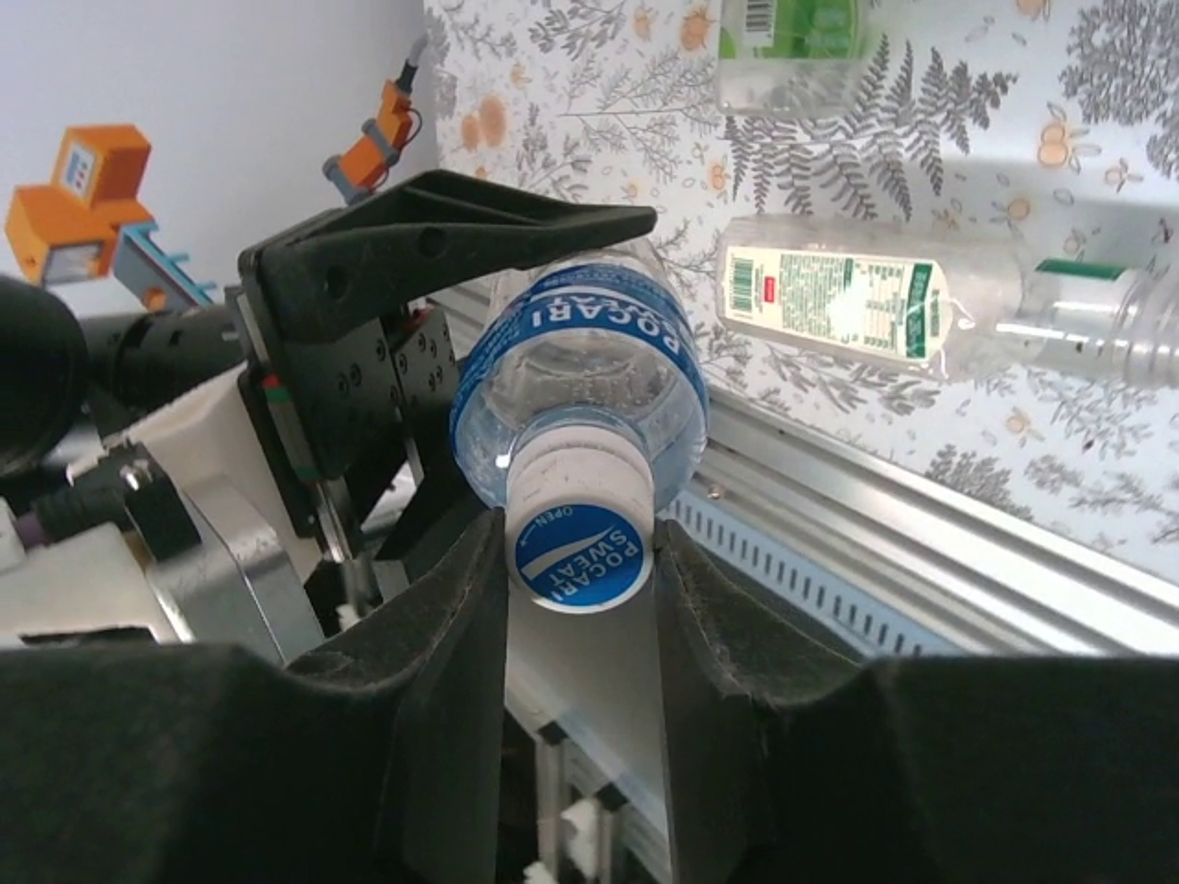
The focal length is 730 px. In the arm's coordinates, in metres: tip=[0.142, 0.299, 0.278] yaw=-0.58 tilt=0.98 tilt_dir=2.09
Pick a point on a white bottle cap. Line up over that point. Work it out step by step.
White bottle cap: pixel (581, 535)
Spot straight below the gripper: (1060, 330)
Offset right in the image ≈ 0.011 m, ignoring height (the point only appears left of the landing spot because of the viewpoint)
Offset up in the image ≈ 0.010 m, ignoring height (the point only appears below the landing spot because of the viewpoint)
Image right, in the arm's axes = (cos(yaw), sin(yaw)) = (cos(-0.58), sin(-0.58)) = (0.836, -0.548)
Image up, in the arm's axes = (-sin(yaw), cos(yaw)) = (0.548, 0.836)
Move = offset right × image right + offset up × image up = 0.011 × (0.836, -0.548) + 0.010 × (0.548, 0.836) = (0.015, 0.002) m
Goal = tip + move = (0.142, 0.299) + (0.015, 0.002) = (0.157, 0.301) m
Length of the move = √(0.015² + 0.002²) = 0.015 m
Lined up before moving (within 0.02 m)? 0.015 < 0.02, so yes
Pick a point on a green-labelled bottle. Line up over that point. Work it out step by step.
Green-labelled bottle: pixel (793, 34)
Spot straight below the gripper: (1060, 330)
Offset right in the image ≈ -0.131 m
Offset up in the image ≈ 0.098 m
Image right, in the arm's axes = (cos(yaw), sin(yaw)) = (cos(-0.58), sin(-0.58)) = (0.836, -0.548)
Image up, in the arm's axes = (-sin(yaw), cos(yaw)) = (0.548, 0.836)
Move = offset right × image right + offset up × image up = -0.131 × (0.836, -0.548) + 0.098 × (0.548, 0.836) = (-0.056, 0.154) m
Goal = tip + move = (0.142, 0.299) + (-0.056, 0.154) = (0.086, 0.453) m
Length of the move = √((-0.056)² + 0.154²) = 0.164 m
Lined up before moving (within 0.02 m)? 0.164 ≥ 0.02, so no
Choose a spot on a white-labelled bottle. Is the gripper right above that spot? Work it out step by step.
White-labelled bottle: pixel (848, 295)
Spot straight below the gripper: (1060, 330)
Offset right in the image ≈ -0.080 m
Offset up in the image ≈ -0.004 m
Image right, in the arm's axes = (cos(yaw), sin(yaw)) = (cos(-0.58), sin(-0.58)) = (0.836, -0.548)
Image up, in the arm's axes = (-sin(yaw), cos(yaw)) = (0.548, 0.836)
Move = offset right × image right + offset up × image up = -0.080 × (0.836, -0.548) + (-0.004) × (0.548, 0.836) = (-0.069, 0.040) m
Goal = tip + move = (0.142, 0.299) + (-0.069, 0.040) = (0.073, 0.339) m
Length of the move = √((-0.069)² + 0.040²) = 0.080 m
Lined up (within 0.02 m)? 0.080 ≥ 0.02, so no
